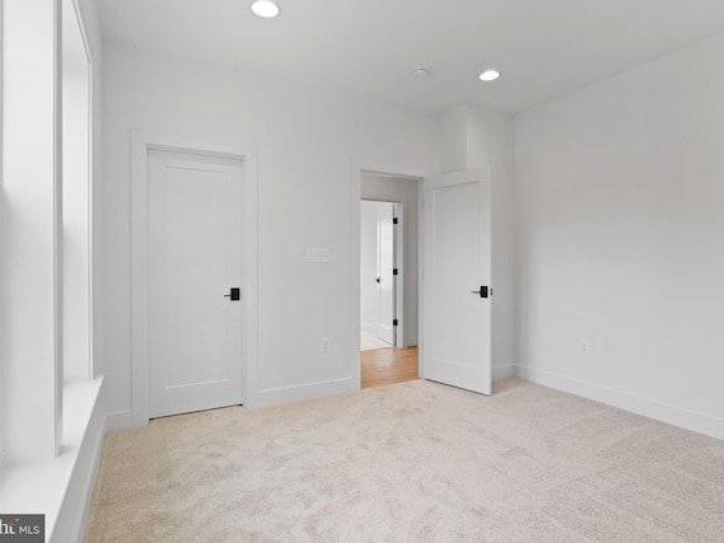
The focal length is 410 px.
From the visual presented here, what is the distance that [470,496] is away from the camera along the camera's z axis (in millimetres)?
2050

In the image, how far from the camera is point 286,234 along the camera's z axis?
3.47 m

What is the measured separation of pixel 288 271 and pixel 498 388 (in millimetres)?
2220

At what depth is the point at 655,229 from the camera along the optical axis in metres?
3.14

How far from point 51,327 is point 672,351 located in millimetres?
3746

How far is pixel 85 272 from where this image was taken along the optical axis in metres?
2.27

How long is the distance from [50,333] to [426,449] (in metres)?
2.08

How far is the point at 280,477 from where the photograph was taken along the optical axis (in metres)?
2.24

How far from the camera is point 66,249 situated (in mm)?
2241

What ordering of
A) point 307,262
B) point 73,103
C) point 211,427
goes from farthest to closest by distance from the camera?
point 307,262
point 211,427
point 73,103

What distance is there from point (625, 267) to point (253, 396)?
10.5 feet

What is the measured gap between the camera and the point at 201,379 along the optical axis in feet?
10.7

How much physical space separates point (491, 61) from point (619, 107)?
3.82 ft

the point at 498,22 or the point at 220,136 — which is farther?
the point at 220,136

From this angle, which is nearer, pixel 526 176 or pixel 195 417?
pixel 195 417

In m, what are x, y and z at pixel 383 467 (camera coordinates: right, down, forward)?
(0.12, 1.11, 2.35)

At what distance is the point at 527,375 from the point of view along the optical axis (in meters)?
4.14

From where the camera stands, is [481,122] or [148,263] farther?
[481,122]

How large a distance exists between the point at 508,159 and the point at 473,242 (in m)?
1.10

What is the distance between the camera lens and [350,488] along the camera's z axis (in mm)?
2123

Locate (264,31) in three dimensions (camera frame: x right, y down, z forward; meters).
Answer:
(-0.65, -1.59, 2.73)

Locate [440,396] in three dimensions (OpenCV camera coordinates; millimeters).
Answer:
(700, 1104, 3649)

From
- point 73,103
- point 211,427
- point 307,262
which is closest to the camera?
point 73,103
